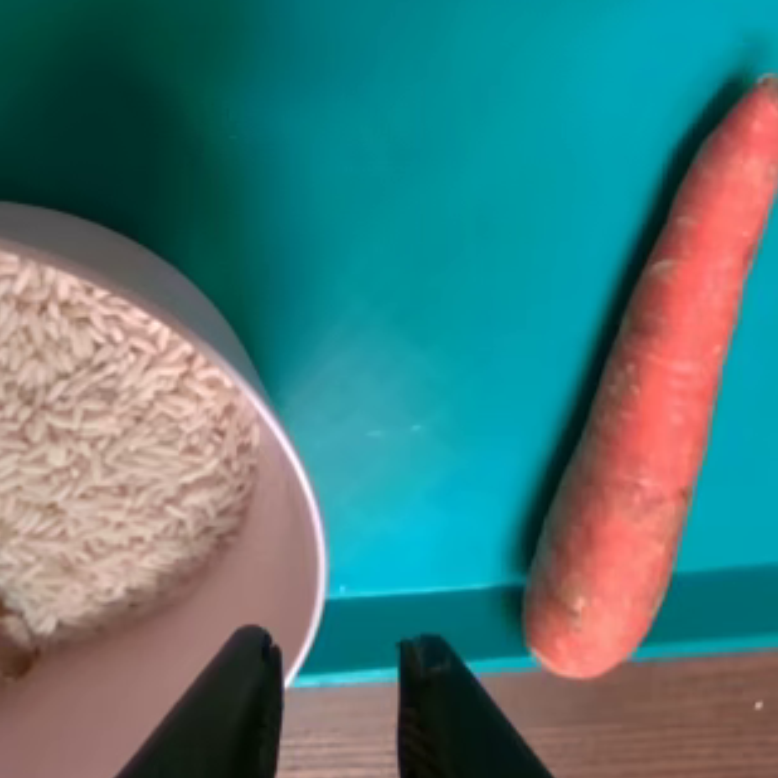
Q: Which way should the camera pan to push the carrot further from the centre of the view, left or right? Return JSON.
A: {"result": "left"}
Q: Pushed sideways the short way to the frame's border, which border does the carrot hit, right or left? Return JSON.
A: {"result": "right"}
